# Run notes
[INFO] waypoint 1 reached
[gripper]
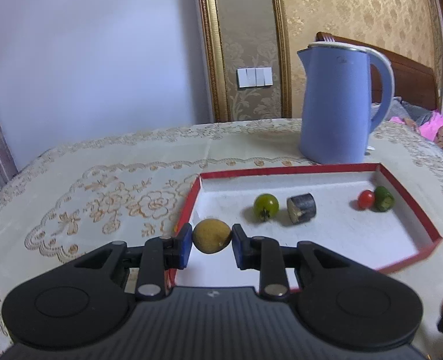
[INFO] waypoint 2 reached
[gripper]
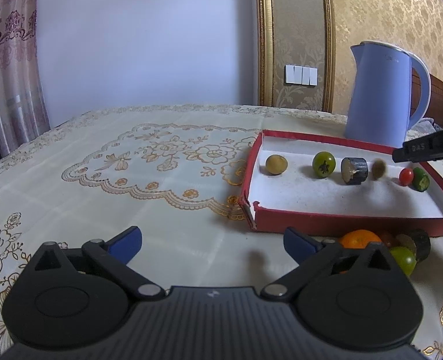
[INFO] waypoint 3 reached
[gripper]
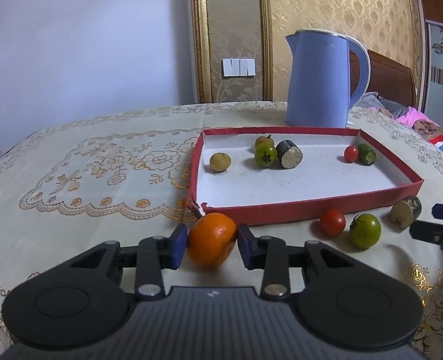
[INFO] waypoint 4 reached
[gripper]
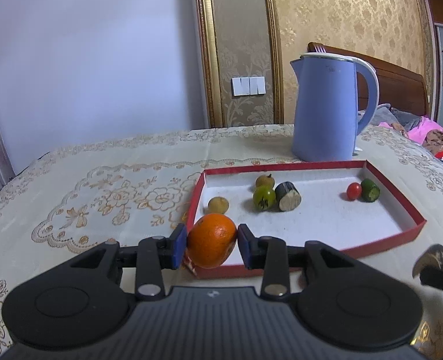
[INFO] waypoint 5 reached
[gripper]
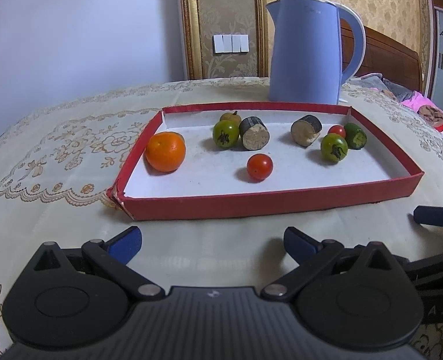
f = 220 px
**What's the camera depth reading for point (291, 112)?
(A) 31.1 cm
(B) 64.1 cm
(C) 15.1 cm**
(A) 31.1 cm

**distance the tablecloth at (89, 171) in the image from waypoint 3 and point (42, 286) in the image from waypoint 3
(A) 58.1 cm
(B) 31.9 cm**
(B) 31.9 cm

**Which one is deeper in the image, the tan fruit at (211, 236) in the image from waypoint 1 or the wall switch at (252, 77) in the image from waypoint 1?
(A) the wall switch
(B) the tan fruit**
(A) the wall switch

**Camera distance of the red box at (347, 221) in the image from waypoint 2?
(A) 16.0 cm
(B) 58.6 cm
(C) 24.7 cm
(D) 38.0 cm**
(A) 16.0 cm

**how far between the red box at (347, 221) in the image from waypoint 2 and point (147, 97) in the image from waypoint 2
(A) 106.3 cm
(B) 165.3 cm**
(A) 106.3 cm

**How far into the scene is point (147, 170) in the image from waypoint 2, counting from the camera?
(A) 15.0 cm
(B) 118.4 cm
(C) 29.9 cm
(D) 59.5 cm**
(C) 29.9 cm

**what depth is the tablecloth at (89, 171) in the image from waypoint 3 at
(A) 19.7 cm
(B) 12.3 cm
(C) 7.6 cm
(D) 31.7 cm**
(D) 31.7 cm

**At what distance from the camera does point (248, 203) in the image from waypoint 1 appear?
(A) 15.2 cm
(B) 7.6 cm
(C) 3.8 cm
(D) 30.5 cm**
(D) 30.5 cm

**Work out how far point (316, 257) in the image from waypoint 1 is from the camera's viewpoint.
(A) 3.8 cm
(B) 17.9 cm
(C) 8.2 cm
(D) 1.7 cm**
(C) 8.2 cm

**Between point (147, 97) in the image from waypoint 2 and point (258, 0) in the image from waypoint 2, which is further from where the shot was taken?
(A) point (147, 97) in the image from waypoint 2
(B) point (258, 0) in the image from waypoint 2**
(A) point (147, 97) in the image from waypoint 2

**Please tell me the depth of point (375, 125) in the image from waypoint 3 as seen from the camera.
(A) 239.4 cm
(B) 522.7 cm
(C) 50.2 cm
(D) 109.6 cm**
(C) 50.2 cm

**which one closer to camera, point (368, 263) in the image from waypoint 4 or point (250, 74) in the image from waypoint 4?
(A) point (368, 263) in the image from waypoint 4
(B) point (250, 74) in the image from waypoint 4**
(A) point (368, 263) in the image from waypoint 4

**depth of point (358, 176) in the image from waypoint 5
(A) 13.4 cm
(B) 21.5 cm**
(B) 21.5 cm

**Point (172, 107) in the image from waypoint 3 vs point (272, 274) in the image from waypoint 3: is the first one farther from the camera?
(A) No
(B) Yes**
(B) Yes

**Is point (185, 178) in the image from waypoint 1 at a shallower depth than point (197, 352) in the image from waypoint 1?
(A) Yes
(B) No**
(B) No

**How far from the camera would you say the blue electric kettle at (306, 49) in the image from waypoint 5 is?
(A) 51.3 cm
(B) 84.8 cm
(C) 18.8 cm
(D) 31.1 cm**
(D) 31.1 cm

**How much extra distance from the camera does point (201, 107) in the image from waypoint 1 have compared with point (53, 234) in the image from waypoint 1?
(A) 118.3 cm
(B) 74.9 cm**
(B) 74.9 cm

